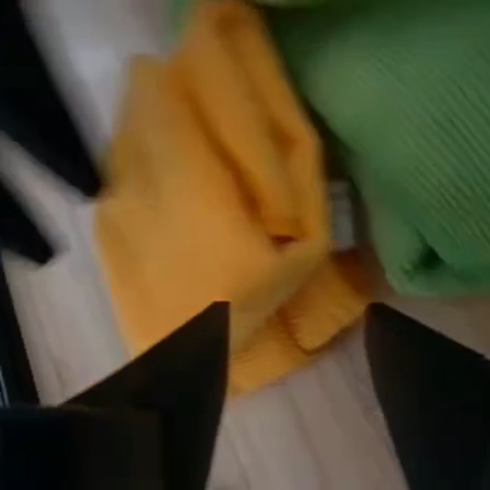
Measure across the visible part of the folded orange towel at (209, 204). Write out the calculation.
Real size ≈ 11.3 cm
Endpoints: (160, 58), (270, 381)
Size in pixels = √((270 - 160)² + (381 - 58)²) = 341 px
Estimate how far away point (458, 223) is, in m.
0.10
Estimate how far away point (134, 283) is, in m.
0.15
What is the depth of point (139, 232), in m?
0.15
